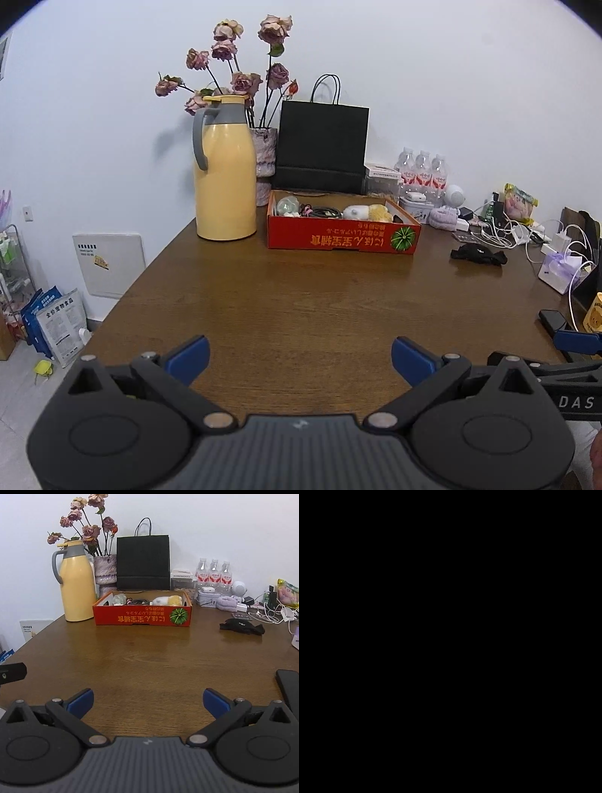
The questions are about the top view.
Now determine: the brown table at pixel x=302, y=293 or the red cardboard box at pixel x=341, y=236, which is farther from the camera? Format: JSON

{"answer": "red cardboard box"}

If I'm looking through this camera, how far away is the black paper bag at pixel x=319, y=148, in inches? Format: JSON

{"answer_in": 28.5}

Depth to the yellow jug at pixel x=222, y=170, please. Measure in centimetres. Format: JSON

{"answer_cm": 50.1}

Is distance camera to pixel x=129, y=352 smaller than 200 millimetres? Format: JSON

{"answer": false}

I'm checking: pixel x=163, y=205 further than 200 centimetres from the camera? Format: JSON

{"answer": false}

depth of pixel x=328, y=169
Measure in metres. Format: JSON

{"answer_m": 0.749}

